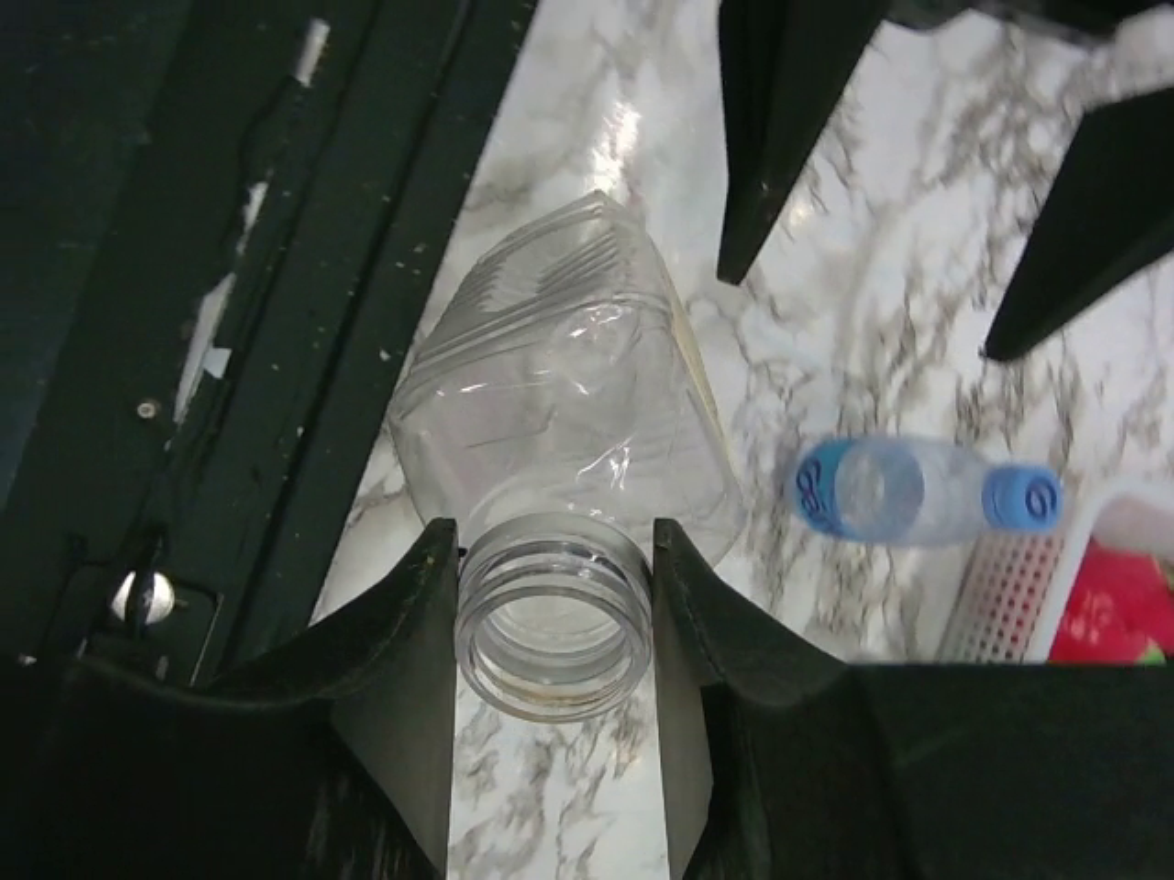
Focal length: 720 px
width of the blue cap located at 1022,495: 34 mm
farther from camera (the blue cap located at 1022,495 vs the blue-labelled bottle located at 908,492): the blue-labelled bottle
